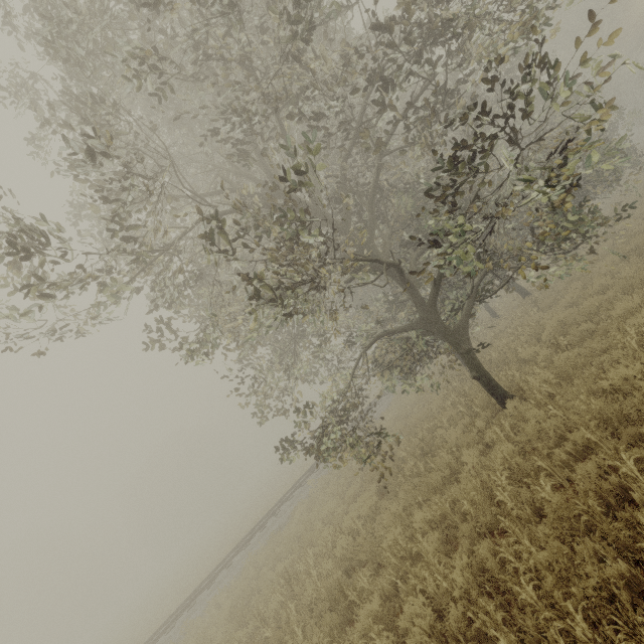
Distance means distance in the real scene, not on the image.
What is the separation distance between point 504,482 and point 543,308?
9.99 metres

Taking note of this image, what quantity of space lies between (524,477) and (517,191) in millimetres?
5022

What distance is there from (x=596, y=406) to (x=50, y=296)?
912 centimetres

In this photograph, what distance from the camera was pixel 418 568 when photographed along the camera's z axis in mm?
5180

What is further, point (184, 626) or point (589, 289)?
point (184, 626)

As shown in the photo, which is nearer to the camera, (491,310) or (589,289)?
(589,289)

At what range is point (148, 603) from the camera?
1186 inches

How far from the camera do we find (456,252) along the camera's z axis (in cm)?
552

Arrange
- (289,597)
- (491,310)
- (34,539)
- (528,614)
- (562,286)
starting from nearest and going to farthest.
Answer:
1. (528,614)
2. (289,597)
3. (562,286)
4. (491,310)
5. (34,539)

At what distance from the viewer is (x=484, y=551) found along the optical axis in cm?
505

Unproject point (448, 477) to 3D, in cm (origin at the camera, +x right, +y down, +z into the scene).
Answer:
(307, 378, 783)

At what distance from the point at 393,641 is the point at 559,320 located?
974 cm

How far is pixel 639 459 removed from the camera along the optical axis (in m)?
4.39

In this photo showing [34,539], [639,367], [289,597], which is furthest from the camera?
[34,539]

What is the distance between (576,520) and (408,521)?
3939mm

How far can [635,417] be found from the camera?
202 inches

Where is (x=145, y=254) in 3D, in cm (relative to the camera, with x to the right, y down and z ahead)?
(-336, -129, 613)

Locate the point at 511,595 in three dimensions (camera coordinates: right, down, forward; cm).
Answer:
(262, 377, 444)

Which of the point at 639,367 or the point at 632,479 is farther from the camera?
the point at 639,367

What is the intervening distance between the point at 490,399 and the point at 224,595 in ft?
44.5

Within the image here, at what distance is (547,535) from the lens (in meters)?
4.53
